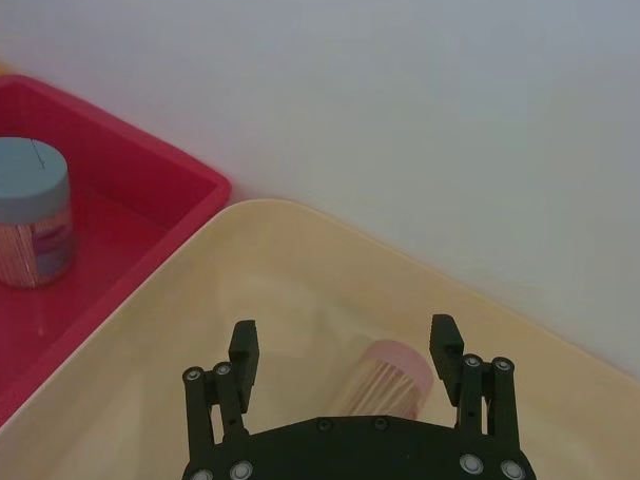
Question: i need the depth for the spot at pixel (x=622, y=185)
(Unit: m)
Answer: about 0.203 m

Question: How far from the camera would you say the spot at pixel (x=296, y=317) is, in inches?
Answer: about 12.1 in

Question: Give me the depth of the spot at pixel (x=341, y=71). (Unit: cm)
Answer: about 21.5 cm

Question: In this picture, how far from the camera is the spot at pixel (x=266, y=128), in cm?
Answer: about 25.4 cm

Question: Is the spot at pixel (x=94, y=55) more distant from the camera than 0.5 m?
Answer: no

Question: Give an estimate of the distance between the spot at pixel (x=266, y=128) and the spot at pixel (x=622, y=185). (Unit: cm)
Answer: about 19.4 cm

